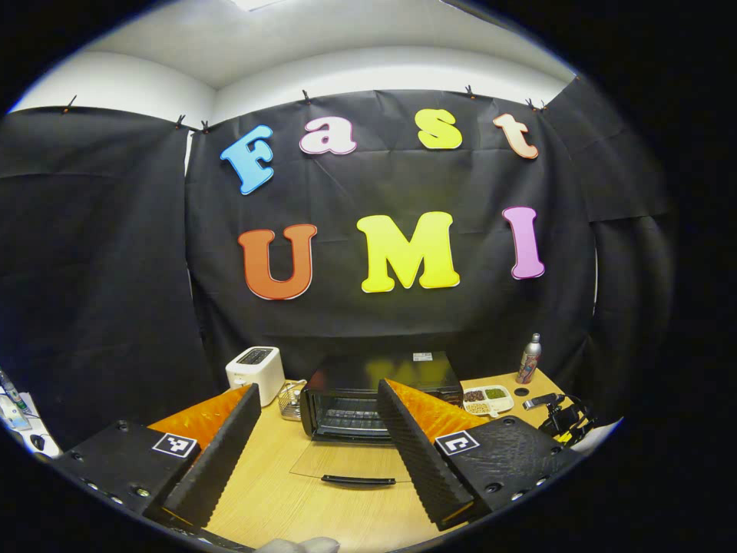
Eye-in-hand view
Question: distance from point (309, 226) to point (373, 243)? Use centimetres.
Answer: Approximately 22.9cm

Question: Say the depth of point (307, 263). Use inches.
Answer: Approximately 32.1in

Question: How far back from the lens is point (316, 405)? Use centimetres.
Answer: Approximately 43.9cm

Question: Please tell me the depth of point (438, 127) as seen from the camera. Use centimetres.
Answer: Approximately 81.0cm

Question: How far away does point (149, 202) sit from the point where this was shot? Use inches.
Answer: Approximately 23.5in

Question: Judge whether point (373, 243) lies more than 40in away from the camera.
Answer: No

